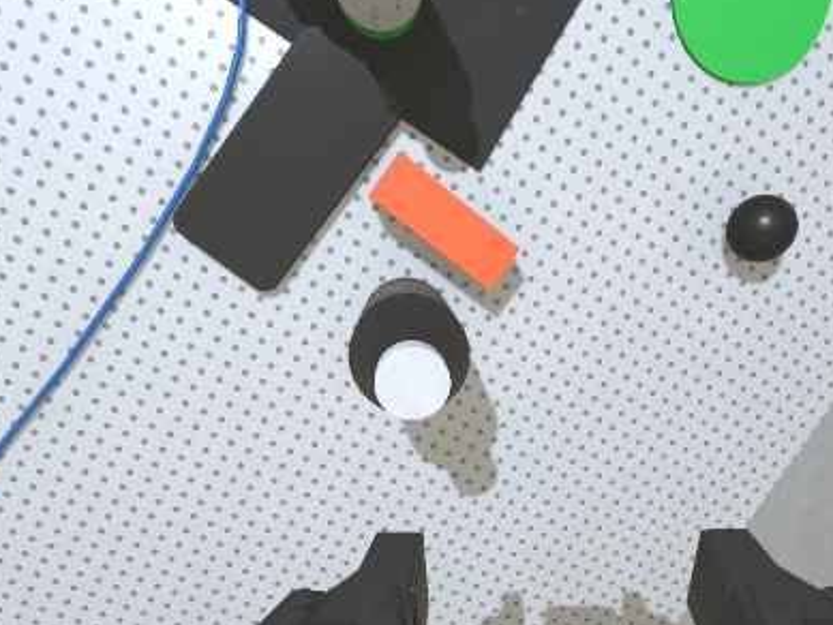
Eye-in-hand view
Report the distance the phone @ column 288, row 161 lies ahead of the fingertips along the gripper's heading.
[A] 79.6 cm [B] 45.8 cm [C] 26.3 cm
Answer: C
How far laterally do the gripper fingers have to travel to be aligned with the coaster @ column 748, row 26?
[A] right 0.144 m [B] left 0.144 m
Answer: A
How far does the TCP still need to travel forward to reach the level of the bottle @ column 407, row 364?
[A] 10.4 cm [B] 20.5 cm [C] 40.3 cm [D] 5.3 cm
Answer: A
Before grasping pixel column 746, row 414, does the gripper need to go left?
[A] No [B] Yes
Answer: A
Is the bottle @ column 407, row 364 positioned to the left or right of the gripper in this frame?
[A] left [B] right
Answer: A
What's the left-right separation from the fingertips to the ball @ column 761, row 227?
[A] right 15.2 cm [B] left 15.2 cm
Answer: A
